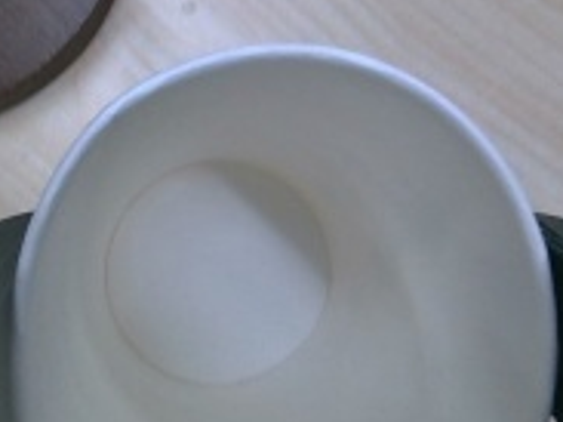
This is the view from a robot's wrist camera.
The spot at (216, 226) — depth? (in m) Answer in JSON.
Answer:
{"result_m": 0.138}
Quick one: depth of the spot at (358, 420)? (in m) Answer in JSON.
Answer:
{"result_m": 0.106}
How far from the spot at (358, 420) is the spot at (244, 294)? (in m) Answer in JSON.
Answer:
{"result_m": 0.044}
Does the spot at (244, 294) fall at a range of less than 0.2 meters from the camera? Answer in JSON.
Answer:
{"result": true}
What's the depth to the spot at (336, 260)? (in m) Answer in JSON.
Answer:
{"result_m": 0.134}
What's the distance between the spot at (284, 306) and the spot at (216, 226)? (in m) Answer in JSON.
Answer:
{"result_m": 0.023}
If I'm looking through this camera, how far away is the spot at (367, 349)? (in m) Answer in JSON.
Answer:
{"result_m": 0.119}
